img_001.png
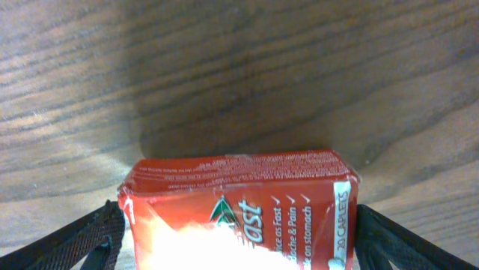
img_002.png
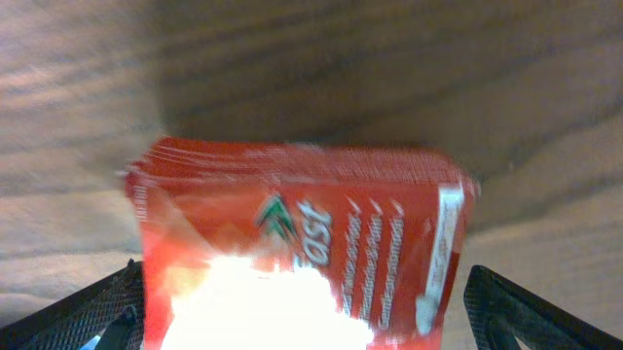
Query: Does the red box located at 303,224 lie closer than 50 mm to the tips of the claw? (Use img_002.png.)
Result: yes
